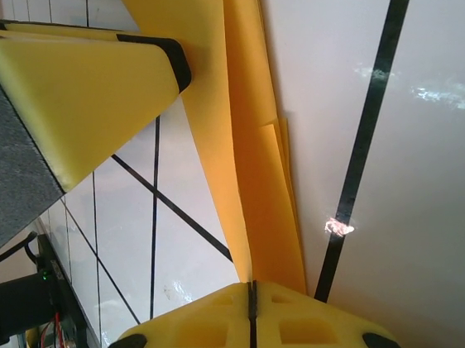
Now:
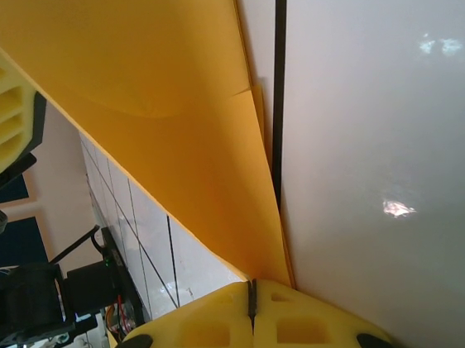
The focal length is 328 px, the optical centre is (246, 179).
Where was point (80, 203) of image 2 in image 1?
hidden
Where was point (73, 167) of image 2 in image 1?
hidden
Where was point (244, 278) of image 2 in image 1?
on the gripper
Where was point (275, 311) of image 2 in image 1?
on the gripper
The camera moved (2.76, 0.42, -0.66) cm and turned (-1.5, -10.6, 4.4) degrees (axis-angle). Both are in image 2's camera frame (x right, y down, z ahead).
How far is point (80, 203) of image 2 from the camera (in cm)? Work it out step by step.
Match in image 1: hidden, so can't triangulate
Estimated depth ~ 71.0 cm
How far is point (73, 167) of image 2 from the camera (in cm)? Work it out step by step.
Match in image 1: hidden, so can't triangulate
Estimated depth ~ 67.0 cm
